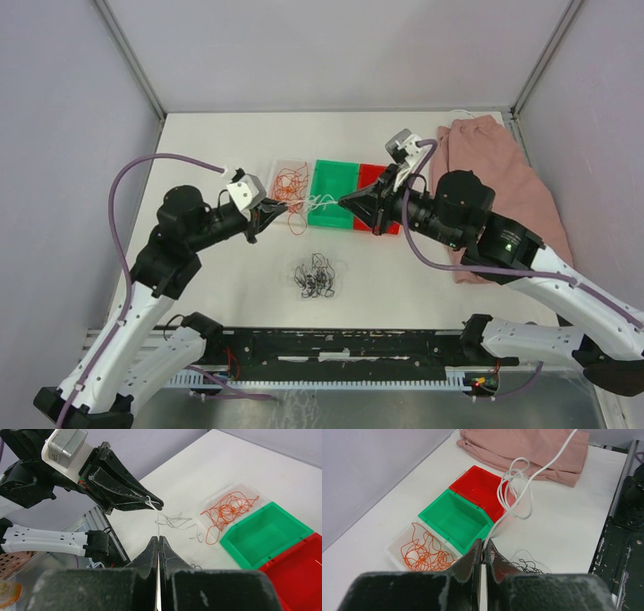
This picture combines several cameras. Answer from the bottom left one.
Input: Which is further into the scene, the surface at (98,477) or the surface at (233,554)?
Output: The surface at (233,554).
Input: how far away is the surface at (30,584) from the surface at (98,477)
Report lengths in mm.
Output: About 723 mm.
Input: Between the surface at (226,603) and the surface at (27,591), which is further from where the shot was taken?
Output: The surface at (27,591).
